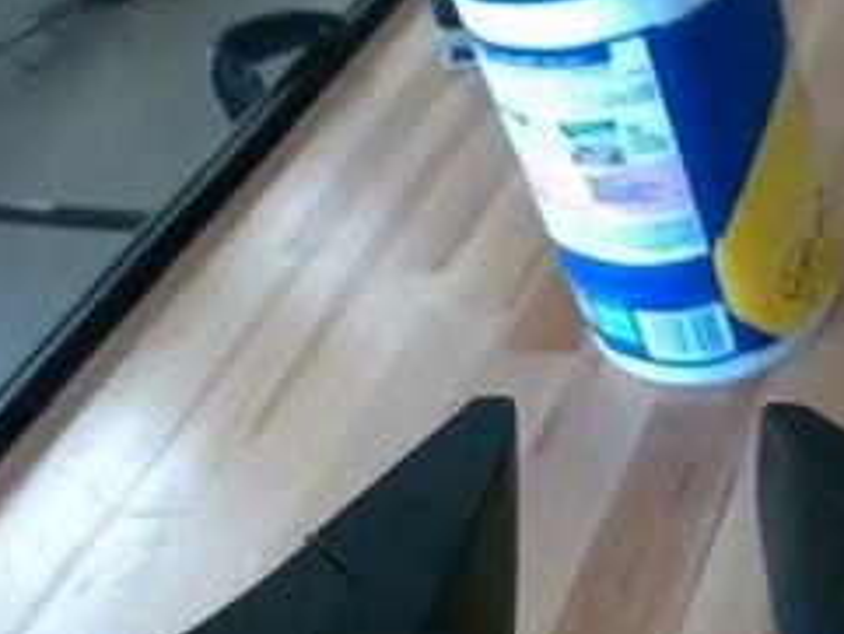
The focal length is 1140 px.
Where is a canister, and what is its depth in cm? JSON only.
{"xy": [632, 57], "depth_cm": 35.4}
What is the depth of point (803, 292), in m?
0.443
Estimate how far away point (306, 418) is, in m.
0.535
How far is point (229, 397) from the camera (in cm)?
56.3
